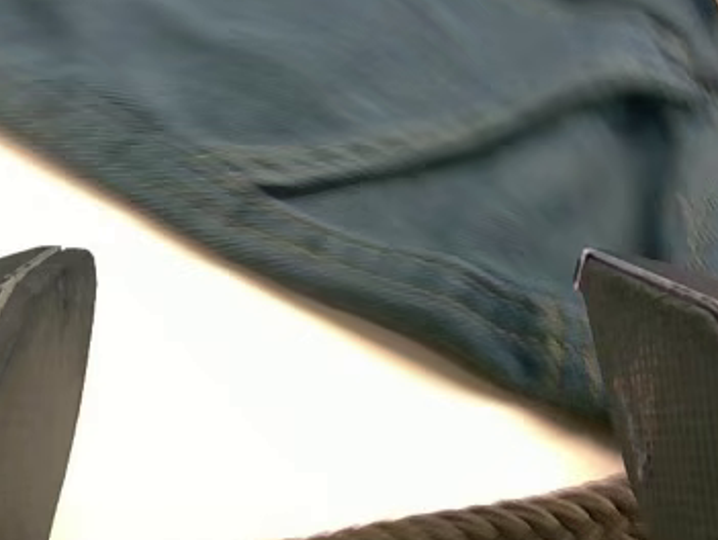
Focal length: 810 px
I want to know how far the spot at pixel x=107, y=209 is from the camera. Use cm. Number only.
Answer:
15.9
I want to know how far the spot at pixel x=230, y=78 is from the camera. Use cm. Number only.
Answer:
18.1
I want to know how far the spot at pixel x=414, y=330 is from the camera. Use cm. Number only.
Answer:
16.6
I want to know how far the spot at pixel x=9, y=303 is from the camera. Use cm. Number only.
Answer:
7.1
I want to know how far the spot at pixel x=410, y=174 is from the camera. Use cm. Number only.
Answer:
18.4
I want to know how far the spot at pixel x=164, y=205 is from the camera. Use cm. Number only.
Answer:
16.0
